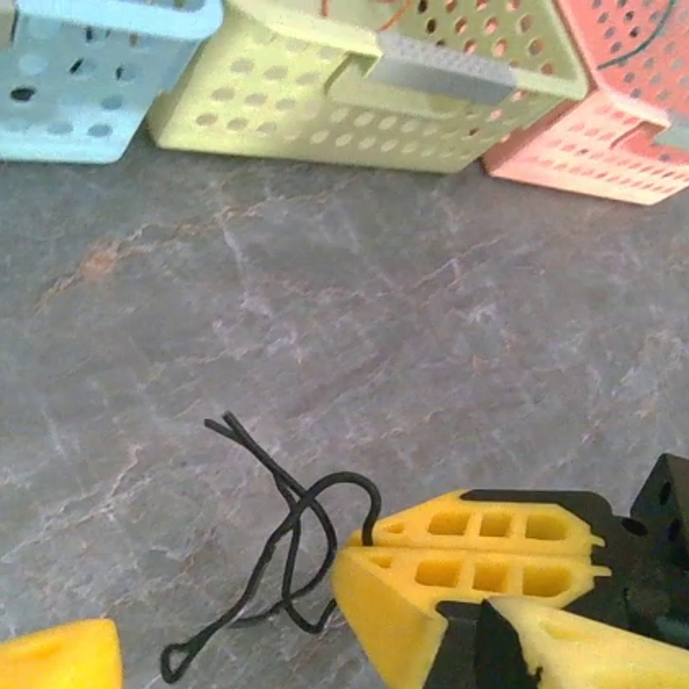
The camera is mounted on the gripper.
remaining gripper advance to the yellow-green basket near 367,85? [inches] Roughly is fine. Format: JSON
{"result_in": 9}
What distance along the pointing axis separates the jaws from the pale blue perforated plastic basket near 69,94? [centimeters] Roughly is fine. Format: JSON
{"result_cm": 16}
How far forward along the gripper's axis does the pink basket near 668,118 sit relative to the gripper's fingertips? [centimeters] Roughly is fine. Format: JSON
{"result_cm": 32}
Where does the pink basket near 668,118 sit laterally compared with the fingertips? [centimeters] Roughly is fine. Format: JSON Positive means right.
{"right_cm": 20}
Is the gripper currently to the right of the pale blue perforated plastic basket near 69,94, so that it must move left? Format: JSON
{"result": true}
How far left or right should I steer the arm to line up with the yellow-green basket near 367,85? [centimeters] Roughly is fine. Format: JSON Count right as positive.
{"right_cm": 3}
